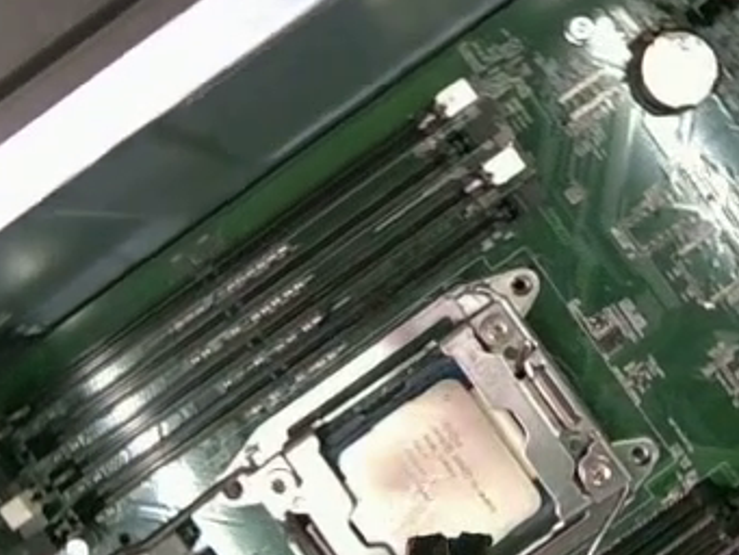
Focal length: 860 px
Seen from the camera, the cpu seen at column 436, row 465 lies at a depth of 22.6cm.
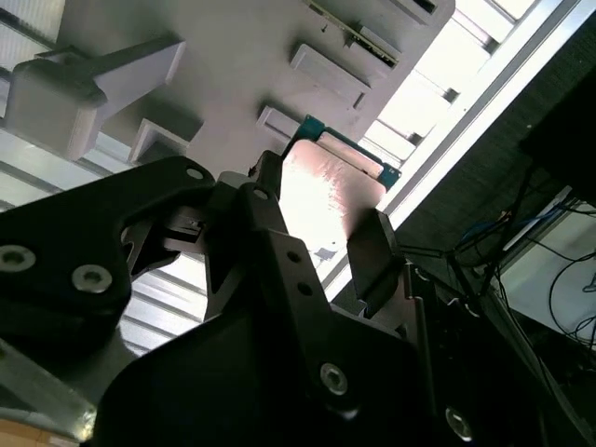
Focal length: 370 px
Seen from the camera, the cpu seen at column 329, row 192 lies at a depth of 15.0cm.
